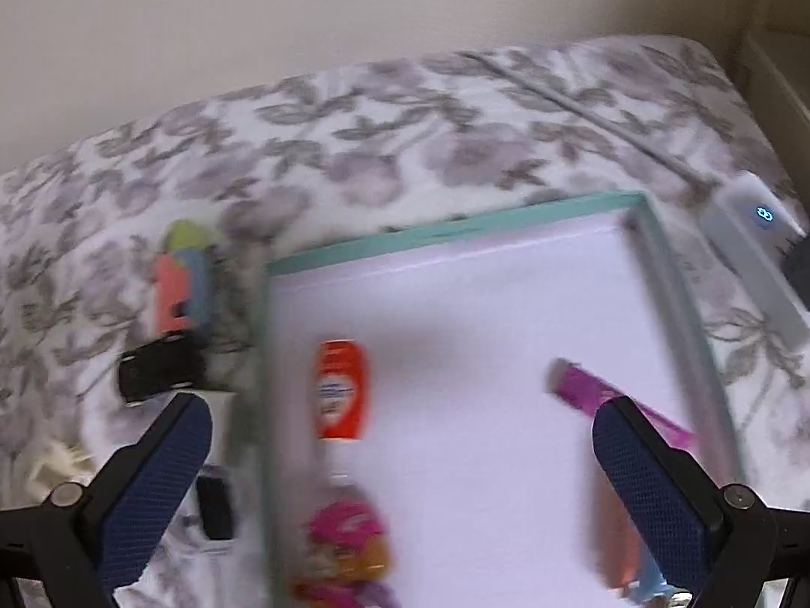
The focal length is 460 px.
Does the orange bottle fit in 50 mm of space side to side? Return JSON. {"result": true}
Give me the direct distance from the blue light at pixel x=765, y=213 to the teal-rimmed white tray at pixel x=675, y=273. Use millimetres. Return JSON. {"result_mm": 86}
